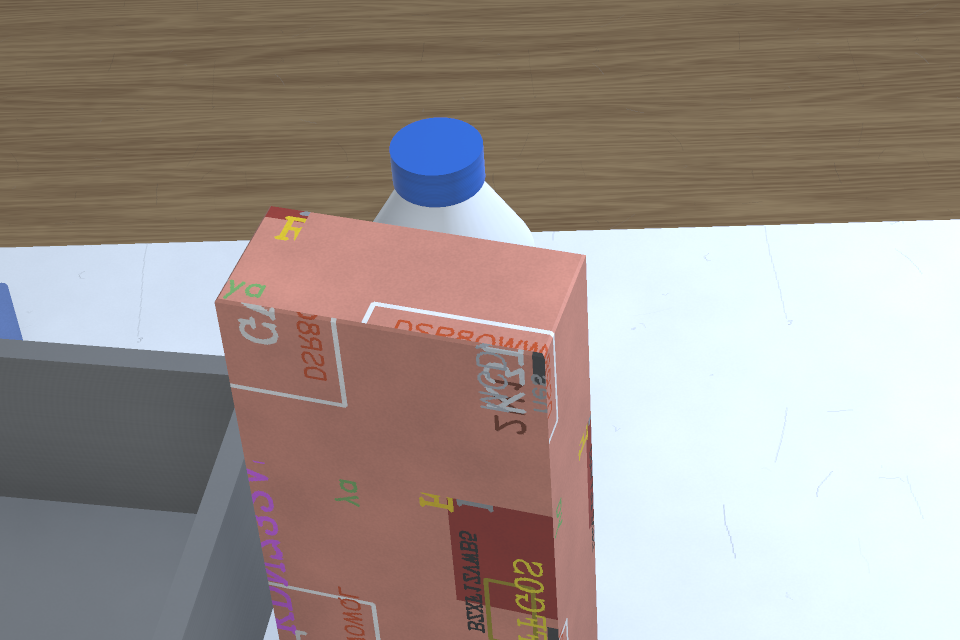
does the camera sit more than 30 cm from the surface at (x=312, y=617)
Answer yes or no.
yes
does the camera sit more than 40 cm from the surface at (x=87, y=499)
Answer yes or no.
yes
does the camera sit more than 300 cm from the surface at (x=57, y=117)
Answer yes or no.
no
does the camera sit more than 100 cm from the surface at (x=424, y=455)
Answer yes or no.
no
